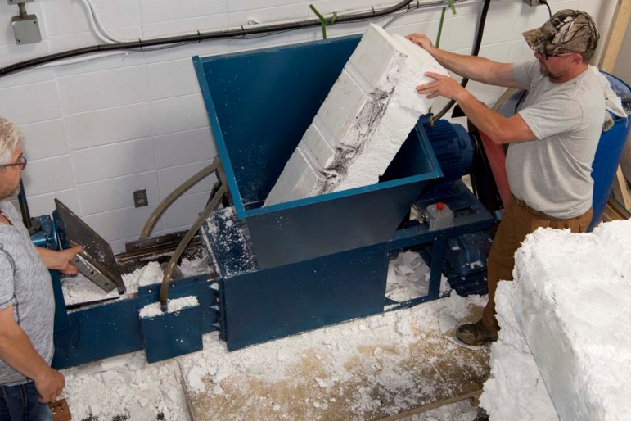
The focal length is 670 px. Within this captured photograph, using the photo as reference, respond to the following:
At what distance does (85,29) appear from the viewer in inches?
110

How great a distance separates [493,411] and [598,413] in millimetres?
458

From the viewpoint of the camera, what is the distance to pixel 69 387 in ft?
9.22

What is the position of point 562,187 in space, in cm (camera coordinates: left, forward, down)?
(-95, 263, -9)

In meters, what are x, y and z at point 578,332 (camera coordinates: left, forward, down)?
(-0.68, 1.77, 0.31)

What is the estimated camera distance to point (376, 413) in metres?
2.76

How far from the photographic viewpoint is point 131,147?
10.4 ft

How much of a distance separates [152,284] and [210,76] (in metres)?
0.87

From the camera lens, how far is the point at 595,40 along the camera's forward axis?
2.43 meters

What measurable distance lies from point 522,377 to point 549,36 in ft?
3.93

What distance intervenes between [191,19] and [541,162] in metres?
1.59

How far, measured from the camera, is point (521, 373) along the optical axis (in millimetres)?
2033

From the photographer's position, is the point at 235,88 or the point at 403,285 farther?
the point at 403,285

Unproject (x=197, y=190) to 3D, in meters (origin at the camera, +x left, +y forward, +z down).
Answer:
(0.61, 3.45, -0.10)

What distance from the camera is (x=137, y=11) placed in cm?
283

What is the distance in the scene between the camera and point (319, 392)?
9.32 ft

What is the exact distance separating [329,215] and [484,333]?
40.3 inches

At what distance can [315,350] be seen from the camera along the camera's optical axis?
9.90 ft

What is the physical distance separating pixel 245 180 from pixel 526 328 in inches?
58.9

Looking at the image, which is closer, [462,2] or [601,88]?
[601,88]

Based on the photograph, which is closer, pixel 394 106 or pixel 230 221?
pixel 394 106
